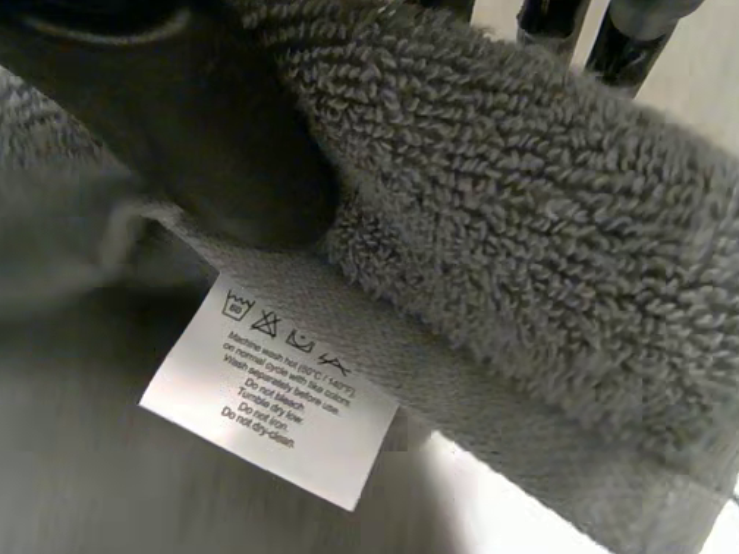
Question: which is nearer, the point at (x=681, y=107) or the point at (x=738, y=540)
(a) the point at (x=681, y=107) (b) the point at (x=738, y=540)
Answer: (b) the point at (x=738, y=540)

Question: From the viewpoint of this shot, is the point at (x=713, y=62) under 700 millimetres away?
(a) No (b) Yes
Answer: (b) Yes

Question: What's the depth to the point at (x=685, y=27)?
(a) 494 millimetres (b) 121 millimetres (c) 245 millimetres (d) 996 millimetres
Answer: (a) 494 millimetres

